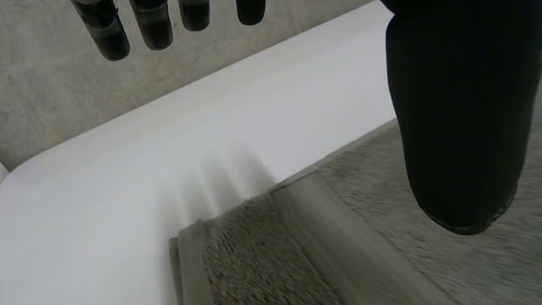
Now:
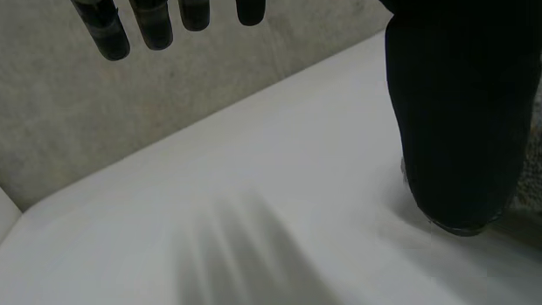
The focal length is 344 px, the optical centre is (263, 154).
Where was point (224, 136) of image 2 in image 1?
[234, 94]
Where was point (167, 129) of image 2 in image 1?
[169, 85]
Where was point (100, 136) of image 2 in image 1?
[95, 90]
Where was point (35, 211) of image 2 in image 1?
[23, 169]
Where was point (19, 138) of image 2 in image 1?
[3, 88]
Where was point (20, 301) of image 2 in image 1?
[3, 271]
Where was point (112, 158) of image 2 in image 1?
[108, 115]
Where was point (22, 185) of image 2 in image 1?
[8, 141]
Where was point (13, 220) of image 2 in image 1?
out of view
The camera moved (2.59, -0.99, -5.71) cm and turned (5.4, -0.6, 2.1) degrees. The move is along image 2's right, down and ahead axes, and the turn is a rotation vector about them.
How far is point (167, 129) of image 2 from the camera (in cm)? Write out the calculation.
Match in image 1: (169, 85)
Lens distortion: small
With the camera's turn undone = (169, 85) rotated by (-5.4, 0.6, -2.1) degrees = (172, 122)
Shift in y = 122 − 129 = -7 px, too small to triangulate
Depth ≈ 67.7 cm
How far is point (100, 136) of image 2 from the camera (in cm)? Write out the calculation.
Match in image 1: (95, 90)
Lens distortion: small
With the camera's turn undone = (95, 90) rotated by (-5.4, 0.6, -2.1) degrees = (100, 129)
Shift in y = 129 − 136 = -7 px, too small to triangulate
Depth ≈ 64.3 cm
